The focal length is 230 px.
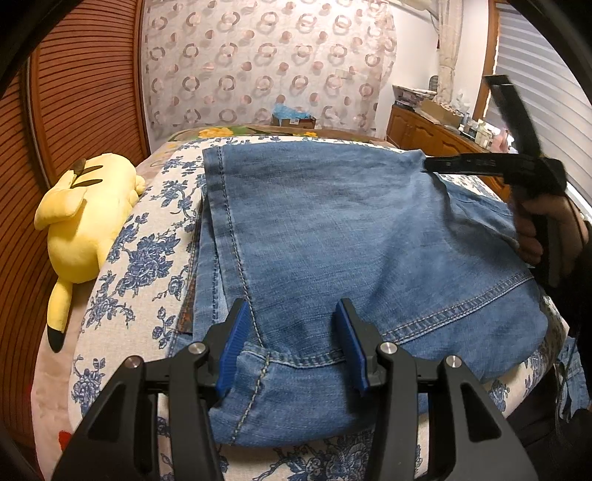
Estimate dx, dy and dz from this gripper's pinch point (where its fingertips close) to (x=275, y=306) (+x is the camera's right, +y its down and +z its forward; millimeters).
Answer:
(-10, -1, -5)

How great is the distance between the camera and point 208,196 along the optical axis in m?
0.163

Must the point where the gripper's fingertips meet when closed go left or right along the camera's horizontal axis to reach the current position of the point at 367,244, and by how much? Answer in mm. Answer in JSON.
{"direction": "right", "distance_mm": 54}

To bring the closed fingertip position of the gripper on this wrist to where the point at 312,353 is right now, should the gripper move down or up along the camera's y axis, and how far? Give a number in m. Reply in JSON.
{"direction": "down", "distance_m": 0.020}

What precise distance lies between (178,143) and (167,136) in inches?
41.27

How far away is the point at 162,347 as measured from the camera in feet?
0.384

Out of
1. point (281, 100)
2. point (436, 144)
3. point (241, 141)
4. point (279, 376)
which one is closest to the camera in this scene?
point (279, 376)

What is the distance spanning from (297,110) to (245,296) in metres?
2.118

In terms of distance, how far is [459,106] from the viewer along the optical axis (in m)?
1.342

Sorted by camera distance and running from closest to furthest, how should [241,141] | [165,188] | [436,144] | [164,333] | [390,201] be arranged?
[164,333]
[390,201]
[165,188]
[241,141]
[436,144]

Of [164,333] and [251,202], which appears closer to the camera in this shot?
[164,333]

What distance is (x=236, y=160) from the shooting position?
0.165m

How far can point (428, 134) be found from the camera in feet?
4.907

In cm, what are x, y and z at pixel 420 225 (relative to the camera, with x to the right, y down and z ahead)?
(10.7, -1.7, 17.1)

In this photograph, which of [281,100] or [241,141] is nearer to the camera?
[241,141]

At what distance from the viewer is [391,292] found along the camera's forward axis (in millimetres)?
129

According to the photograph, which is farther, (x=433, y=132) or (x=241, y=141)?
(x=433, y=132)

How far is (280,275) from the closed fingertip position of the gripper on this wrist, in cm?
2.1

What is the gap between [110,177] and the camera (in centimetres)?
41.6

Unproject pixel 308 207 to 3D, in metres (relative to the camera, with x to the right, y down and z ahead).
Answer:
(0.011, -0.030, 0.179)

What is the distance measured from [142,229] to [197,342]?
0.169 metres

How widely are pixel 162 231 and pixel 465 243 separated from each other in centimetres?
28.4

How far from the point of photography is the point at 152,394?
57 millimetres

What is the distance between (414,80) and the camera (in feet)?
5.447

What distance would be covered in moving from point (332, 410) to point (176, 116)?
2257 millimetres

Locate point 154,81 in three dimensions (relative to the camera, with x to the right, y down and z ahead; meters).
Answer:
(-1.230, -1.444, 1.322)

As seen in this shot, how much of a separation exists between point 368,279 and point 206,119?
6.991ft
